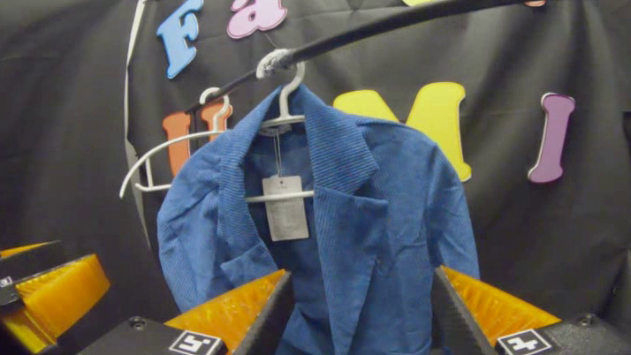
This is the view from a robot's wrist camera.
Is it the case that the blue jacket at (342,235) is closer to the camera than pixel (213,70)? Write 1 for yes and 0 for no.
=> 1
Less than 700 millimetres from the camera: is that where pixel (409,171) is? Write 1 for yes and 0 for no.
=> 1
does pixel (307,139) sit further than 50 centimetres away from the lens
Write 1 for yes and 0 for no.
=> 0
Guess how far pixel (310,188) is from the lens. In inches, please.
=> 12.8 inches.
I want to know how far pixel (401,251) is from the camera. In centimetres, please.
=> That's 30.8 centimetres.
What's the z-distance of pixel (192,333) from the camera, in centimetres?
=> It's roughly 8.1 centimetres from the lens.
